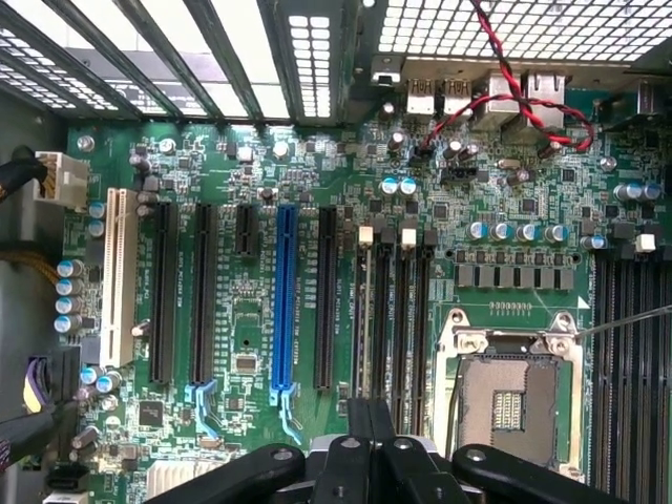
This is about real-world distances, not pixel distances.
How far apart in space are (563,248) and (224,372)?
0.187 m

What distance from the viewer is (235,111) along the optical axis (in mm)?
201

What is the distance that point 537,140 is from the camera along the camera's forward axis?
0.206 metres

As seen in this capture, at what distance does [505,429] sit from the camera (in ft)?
0.690

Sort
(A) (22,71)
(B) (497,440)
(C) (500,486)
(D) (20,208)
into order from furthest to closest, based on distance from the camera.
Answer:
(B) (497,440), (D) (20,208), (A) (22,71), (C) (500,486)

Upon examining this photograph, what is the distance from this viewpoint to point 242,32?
131mm

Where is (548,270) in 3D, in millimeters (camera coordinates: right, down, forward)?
(108, 7, 208)

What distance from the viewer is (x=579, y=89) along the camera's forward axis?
7.94 inches

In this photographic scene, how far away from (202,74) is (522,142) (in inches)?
6.21

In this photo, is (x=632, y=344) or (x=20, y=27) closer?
(x=20, y=27)

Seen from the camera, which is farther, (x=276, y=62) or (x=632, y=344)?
(x=632, y=344)

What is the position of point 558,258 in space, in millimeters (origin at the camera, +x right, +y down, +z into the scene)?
(116, 1, 213)

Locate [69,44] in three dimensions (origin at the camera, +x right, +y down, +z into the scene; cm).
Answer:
(-9.2, -7.4, 14.2)

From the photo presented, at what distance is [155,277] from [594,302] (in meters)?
0.224

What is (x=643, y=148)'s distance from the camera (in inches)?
8.48

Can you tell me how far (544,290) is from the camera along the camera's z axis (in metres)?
0.213

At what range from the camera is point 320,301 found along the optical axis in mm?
208

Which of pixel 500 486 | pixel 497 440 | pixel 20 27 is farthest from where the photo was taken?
pixel 497 440

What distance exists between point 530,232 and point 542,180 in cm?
3.1

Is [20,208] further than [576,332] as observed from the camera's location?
No

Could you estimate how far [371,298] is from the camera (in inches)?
8.31

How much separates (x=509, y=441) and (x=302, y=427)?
0.349 ft
